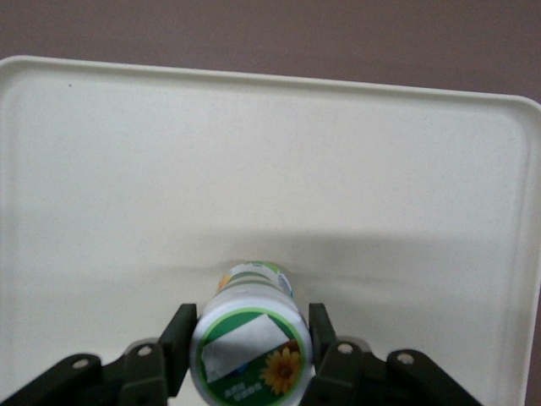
Query: At what distance from the camera does point (498, 358) appear?
Options: 16.6 centimeters | 23.5 centimeters | 33.3 centimeters
Result: 23.5 centimeters
Query: How far away does point (341, 179) sit from the point where this was shot?
Options: 7.4 centimeters | 22.4 centimeters | 12.9 centimeters | 4.2 centimeters
Result: 22.4 centimeters
Query: Find the distance between point (29, 106) and the camera.
Options: 14.9 centimeters | 21.8 centimeters
Result: 21.8 centimeters
Query: What is the distance between point (307, 282) and point (314, 262), measured point to point?
Options: 3.2 centimeters | 6.9 centimeters | 1.5 centimeters
Result: 1.5 centimeters
Query: the depth at point (314, 262)?
Options: 22.8 centimeters | 44.0 centimeters
Result: 22.8 centimeters
Query: Can you tell how far point (300, 111) is from the camera?
Options: 22.0 centimeters | 55.9 centimeters | 35.1 centimeters | 13.8 centimeters
Result: 22.0 centimeters
Query: Point (309, 217) closer than 12 centimeters to the lens?
Options: Yes | No
Result: No
Query: Is point (307, 282) in excess of 30 centimeters from the lens?
Options: No | Yes
Result: No
